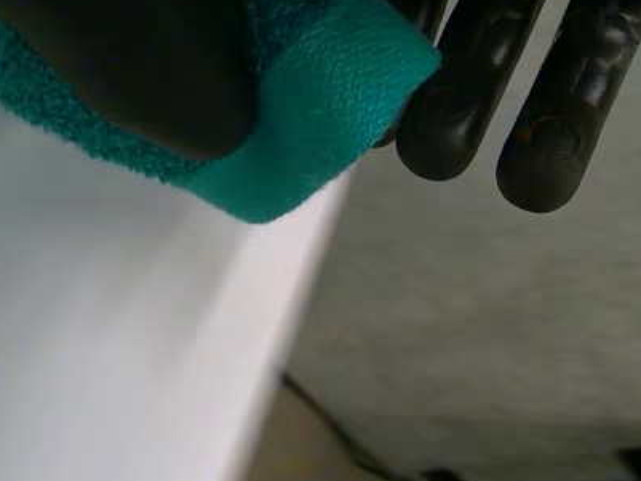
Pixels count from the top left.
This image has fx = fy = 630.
What's the as-the-crow-flies distance from the spot at 315,449 to the spot at 525,337?
(a) 53.1 centimetres
(b) 33.5 centimetres
(c) 84.0 centimetres
(d) 21.2 centimetres
Answer: c
how far between the spot at 563,365 and the spot at 603,341
(a) 10.0 centimetres
(b) 15.5 centimetres
Answer: a
What depth does the camera see the spot at 603,341 at?
(a) 47.3 centimetres
(b) 98.4 centimetres
(c) 204.8 centimetres
(d) 426.2 centimetres
Answer: b
Checking: how far is the spot at 285,448 from my camera right now?
(a) 280.1 centimetres
(b) 159.8 centimetres
(c) 52.1 centimetres
(d) 91.2 centimetres
Answer: b
Depth to the spot at 525,337, please.
(a) 205.0 centimetres
(b) 26.5 centimetres
(c) 52.3 centimetres
(d) 103.6 centimetres
Answer: d
whats closer to the camera the spot at 315,449 or the spot at 443,373
(a) the spot at 443,373
(b) the spot at 315,449
Answer: a
distance camera the spot at 563,365
(a) 106.2 centimetres
(b) 64.1 centimetres
Answer: a
Please give distance of the spot at 285,448 from the spot at 443,373.
(a) 109.7 centimetres
(b) 30.8 centimetres
(c) 58.1 centimetres
Answer: c
